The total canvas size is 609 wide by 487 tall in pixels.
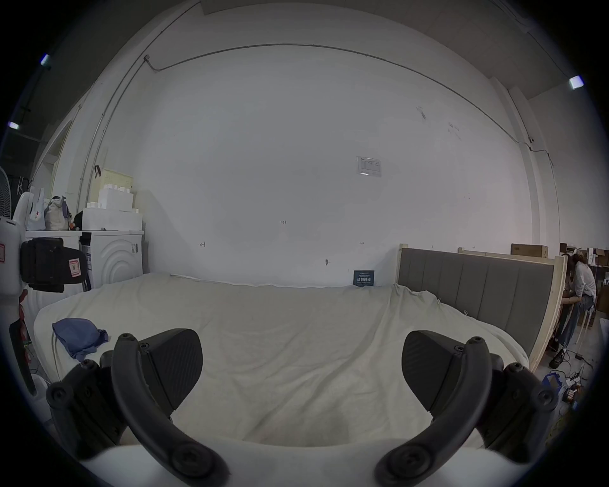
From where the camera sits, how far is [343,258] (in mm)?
1359

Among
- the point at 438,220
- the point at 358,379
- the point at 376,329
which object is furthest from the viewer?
the point at 438,220

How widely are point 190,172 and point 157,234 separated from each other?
0.621m

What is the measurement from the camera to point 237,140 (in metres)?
1.275

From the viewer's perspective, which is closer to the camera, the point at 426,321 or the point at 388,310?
the point at 426,321

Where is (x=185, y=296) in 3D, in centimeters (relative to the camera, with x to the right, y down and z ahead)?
(-63.4, 28.0, 79.6)

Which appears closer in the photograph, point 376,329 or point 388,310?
point 376,329

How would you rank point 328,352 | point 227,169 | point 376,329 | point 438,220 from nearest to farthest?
point 328,352 < point 376,329 < point 227,169 < point 438,220

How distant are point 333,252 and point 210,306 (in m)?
0.929

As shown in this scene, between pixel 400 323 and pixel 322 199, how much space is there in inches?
39.62

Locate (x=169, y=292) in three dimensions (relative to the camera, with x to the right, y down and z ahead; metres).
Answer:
(-0.756, 0.272, 0.803)

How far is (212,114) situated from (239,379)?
1900mm

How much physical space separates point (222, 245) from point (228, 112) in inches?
47.48

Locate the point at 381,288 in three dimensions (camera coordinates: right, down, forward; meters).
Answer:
(0.549, 0.316, 1.185)

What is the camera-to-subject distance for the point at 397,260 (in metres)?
1.335

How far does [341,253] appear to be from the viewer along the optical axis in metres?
1.357

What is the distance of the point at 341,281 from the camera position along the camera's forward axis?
1.360 m

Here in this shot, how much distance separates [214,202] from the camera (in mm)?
1283

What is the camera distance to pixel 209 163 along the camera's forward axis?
126.7cm

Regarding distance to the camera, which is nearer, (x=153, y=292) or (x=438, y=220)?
(x=153, y=292)

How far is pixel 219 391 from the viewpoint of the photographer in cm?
28.3

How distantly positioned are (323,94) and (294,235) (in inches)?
53.87

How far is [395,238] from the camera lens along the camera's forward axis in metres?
1.385
